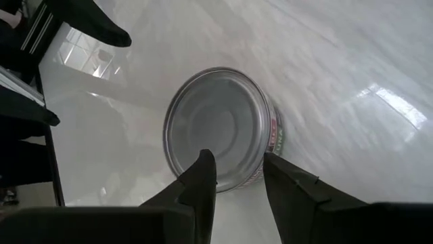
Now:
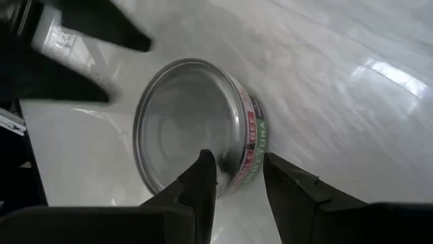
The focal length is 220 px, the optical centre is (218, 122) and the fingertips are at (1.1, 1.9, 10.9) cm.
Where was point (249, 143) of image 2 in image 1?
[269, 145]
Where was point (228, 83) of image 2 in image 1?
[259, 93]
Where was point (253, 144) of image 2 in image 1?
[272, 147]
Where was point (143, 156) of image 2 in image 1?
[170, 146]
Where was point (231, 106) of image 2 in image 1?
[258, 113]
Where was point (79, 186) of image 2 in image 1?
[101, 167]
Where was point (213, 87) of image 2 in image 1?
[243, 95]
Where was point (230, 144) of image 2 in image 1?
[255, 144]
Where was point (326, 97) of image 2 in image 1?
[336, 116]
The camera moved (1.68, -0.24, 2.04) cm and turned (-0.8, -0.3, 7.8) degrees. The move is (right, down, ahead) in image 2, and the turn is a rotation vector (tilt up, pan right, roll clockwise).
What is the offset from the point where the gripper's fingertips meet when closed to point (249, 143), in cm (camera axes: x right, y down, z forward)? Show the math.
In image 1: (269, 145)
Lens distortion: small
Without the rotation = (269, 145) rotated by (0.8, 0.3, -7.8) degrees = (273, 135)
Disparity in x = 273 − 249 = 24 px
Pixels from centre = 273 − 218 = 55 px
Depth = (focal length × move right − pixels from centre × move ahead) / disparity = (220 × 1.68 − 55 × 2.04) / 24 = (369.6 − 112.2) / 24 = 257.4 / 24 = 10.7 cm
Right of the camera = (x − centre x) × depth / focal length = (249 − 218) × 10.7 / 220 = 1.5 cm
Down from the camera = (y − centre y) × depth / focal length = (143 − 122) × 10.7 / 220 = 1.0 cm
Offset = (right, down, depth) − fingertips = (1.5, 1.0, 10.7) − (1.1, 1.9, 10.9) = (0.4, -0.9, -0.2) cm
If I closed now, would that point be between the fingertips? yes
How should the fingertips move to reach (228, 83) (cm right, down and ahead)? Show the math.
In image 1: (259, 93)
Lens distortion: small
Without the rotation = (259, 93) rotated by (0.8, 0.3, -7.8) degrees = (256, 84)
Disparity in x = 256 − 228 = 28 px
Pixels from centre = 256 − 218 = 38 px
Depth = (focal length × move right − pixels from centre × move ahead) / disparity = (220 × 1.68 − 38 × 2.04) / 28 = (369.6 − 77.52) / 28 = 292.08 / 28 = 10.4 cm
Right of the camera = (x − centre x) × depth / focal length = (228 − 218) × 10.4 / 220 = 0.5 cm
Down from the camera = (y − centre y) × depth / focal length = (83 − 122) × 10.4 / 220 = -1.8 cm
Offset = (right, down, depth) − fingertips = (0.5, -1.8, 10.4) − (1.1, 1.9, 10.9) = (-0.6, -3.7, -0.5) cm
If I closed now, would that point be between the fingertips? no
